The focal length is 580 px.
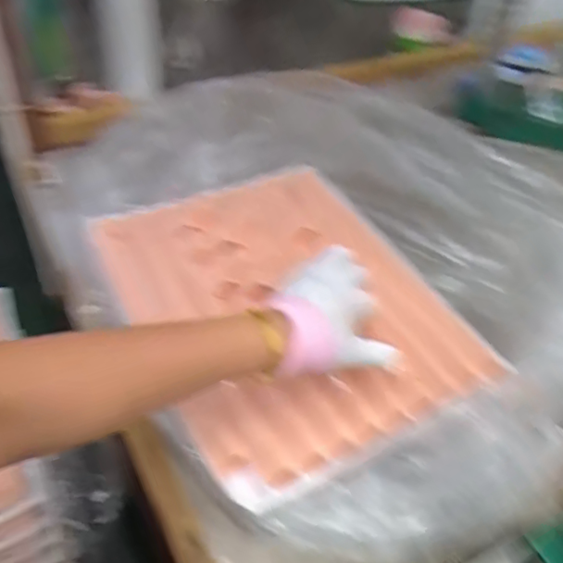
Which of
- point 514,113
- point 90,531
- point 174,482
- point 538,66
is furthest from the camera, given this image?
point 538,66

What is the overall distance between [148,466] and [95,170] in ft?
1.345

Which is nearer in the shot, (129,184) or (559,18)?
(129,184)

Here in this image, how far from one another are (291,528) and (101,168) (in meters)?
0.498

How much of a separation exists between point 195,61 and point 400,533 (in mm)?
688

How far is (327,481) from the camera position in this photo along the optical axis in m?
0.475

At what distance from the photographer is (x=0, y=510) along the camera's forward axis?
54.9cm

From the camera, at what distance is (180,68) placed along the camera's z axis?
0.854m

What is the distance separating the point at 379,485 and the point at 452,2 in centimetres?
112.7

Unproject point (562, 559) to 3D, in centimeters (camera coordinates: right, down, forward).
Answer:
(13.5, 13.4, 27.8)

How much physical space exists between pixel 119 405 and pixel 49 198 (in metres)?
0.509

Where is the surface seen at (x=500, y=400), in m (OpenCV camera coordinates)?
(0.196, 0.106, 0.517)

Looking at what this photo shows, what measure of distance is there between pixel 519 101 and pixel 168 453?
31.62 inches

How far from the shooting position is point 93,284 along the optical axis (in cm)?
56.2

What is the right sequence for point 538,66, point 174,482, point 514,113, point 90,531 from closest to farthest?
point 174,482 → point 90,531 → point 514,113 → point 538,66

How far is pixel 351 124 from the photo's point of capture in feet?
2.855

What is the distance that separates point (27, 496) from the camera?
56.0 cm

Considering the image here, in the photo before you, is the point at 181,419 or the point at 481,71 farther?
the point at 481,71

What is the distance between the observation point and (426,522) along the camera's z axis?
1.590 ft

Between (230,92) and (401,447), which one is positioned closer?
(401,447)

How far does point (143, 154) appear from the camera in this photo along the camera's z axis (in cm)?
72.4

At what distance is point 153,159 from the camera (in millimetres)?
734

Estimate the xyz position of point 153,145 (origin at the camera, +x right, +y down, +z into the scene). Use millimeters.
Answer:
(-159, -169, 719)
